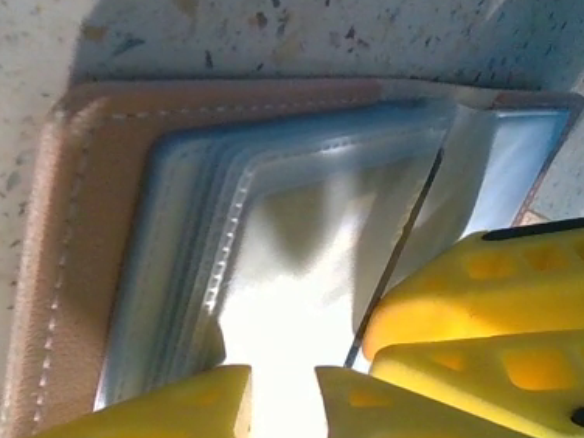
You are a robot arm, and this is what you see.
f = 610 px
(1) Estimate depth: the point at (x=157, y=361). Answer in a sentence.
Solution: I'd estimate 8.6 cm.
(2) How much depth separates the point at (x=482, y=117) from the point at (x=535, y=207)? Tell me briefly.
Solution: Around 10.7 cm, I think.
(3) Check whether the point at (x=508, y=129) lies at a greater depth than the point at (x=31, y=278).
Solution: Yes.
(4) Estimate how far from the lens the point at (x=246, y=334) is. Tell me briefly.
Solution: 10.0 cm or so.
(5) Estimate how far from the lens the point at (x=552, y=362) is. Tell me briefly.
Solution: Looks like 10.8 cm.
(6) dist the point at (x=508, y=129) to the point at (x=482, y=117)? Tell me briefly.
Solution: Straight line: 1.8 cm.
